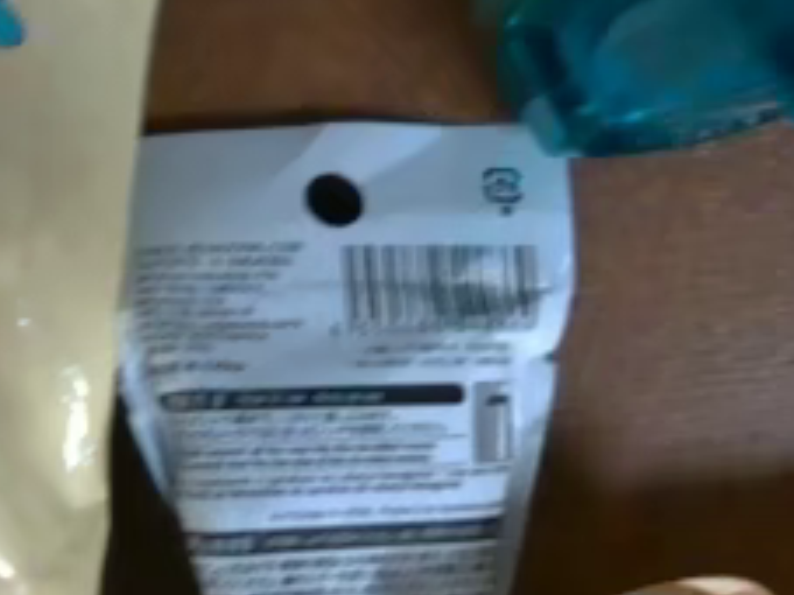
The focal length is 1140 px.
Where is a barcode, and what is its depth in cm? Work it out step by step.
Location: (417, 288)
Edges: (344, 288), (540, 288)
Apparent span = 540 - 344 = 196 px
Physical span ≈ 3.2 cm
Distance from the camera = focal length · physical span / apparent span = 1140 · 3.2 / 196 = 18.6 cm
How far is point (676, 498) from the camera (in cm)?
20.4
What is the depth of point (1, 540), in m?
0.158
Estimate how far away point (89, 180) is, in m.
0.159
